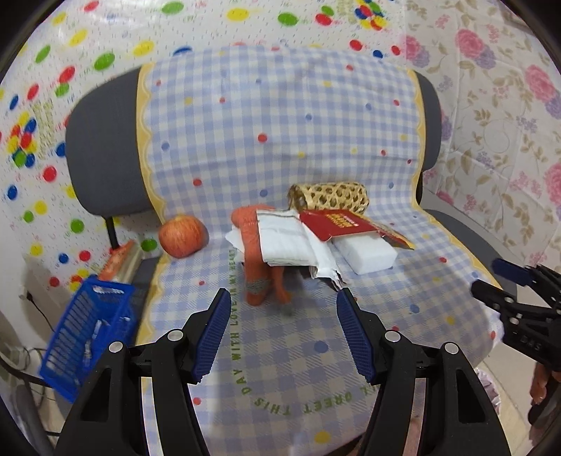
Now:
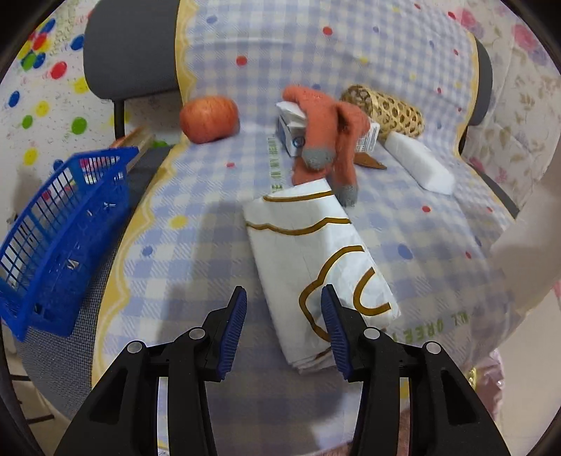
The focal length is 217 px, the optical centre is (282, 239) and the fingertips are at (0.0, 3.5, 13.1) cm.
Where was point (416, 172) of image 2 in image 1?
[351, 261]
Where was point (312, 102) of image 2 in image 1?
[248, 236]
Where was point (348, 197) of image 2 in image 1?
[284, 310]
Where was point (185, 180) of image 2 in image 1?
[171, 299]
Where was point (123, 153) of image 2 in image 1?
[125, 288]
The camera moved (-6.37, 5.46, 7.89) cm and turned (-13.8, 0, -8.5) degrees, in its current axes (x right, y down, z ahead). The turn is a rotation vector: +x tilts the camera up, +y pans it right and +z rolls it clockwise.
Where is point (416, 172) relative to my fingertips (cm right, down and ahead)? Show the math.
Same point in image 1: (351, 261)
Lens distortion: too large to triangulate
Depth: about 21.6 cm
Right of the camera: about 16.1 cm
Down from the camera: about -8.0 cm
From the fingertips = (right, down, depth) - fingertips = (16.1, -8.0, 21.6) - (0.0, 3.5, 13.1) = (16.1, -11.5, 8.5) cm
Would the fingertips close on that exact spot? no
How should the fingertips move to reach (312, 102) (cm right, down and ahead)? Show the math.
Same point in image 1: (248, 236)
Lens distortion: too large to triangulate
Depth: about 17.2 cm
Right of the camera: about 2.8 cm
Down from the camera: about -12.8 cm
From the fingertips = (right, down, depth) - fingertips = (2.8, -12.8, 17.2) - (0.0, 3.5, 13.1) = (2.8, -16.3, 4.1) cm
Would the fingertips close on that exact spot? no
